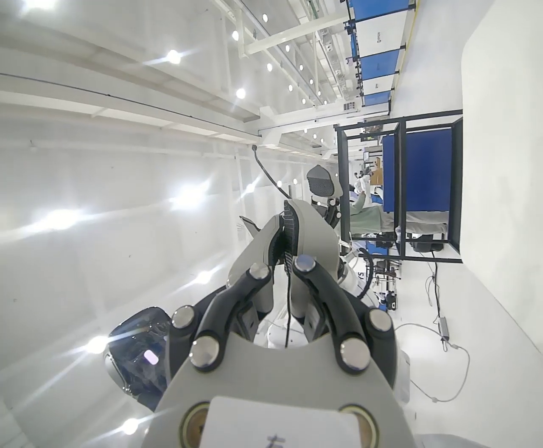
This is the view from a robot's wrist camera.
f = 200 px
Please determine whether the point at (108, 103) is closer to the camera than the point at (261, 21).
yep
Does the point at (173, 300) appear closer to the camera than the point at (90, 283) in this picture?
nope
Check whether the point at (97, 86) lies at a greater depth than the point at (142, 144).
nope
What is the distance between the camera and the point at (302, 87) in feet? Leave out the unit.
20.7
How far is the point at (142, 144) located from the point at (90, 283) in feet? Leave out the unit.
7.3
